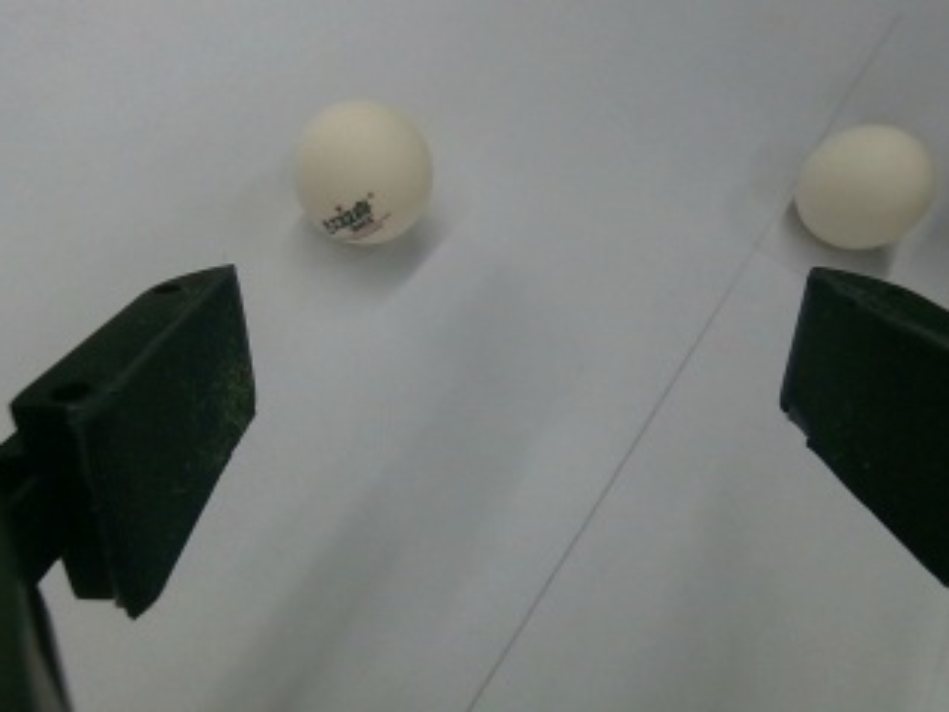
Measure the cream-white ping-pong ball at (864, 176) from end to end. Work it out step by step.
Real size ≈ 3.8 cm
Edge pixels: (864, 126), (864, 247)
Size in the image = 247 - 126 = 121 px
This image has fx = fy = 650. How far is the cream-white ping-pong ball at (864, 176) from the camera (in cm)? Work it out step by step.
Distance from the camera = focal length · real size / size in the image = 650 · 3.8 / 121 = 20.4 cm
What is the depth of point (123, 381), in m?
0.07
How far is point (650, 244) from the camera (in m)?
0.21
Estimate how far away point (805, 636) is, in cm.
15.9
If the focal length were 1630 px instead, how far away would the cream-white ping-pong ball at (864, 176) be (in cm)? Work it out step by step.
Distance from the camera = focal length · real size / size in the image = 1630 · 3.8 / 121 = 51.2 cm
